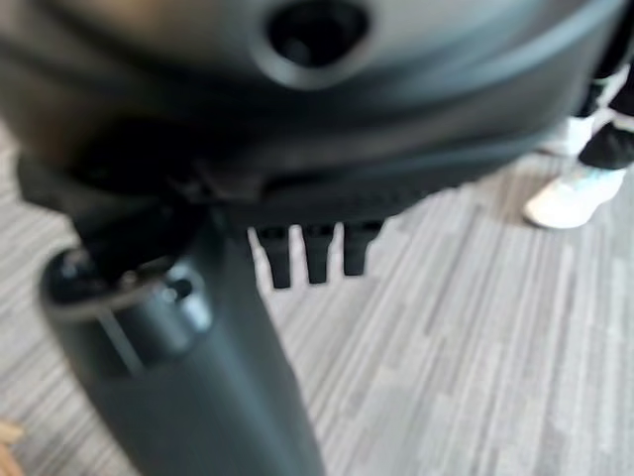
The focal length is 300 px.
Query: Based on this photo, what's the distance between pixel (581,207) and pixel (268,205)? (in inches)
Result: 36 inches.
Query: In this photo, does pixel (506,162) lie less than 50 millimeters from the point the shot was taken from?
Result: No.
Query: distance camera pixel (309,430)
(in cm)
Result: 9 centimeters.
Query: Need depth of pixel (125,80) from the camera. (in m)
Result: 0.04 meters.
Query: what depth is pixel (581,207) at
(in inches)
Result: 28 inches.
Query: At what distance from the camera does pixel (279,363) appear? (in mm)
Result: 78 millimeters.
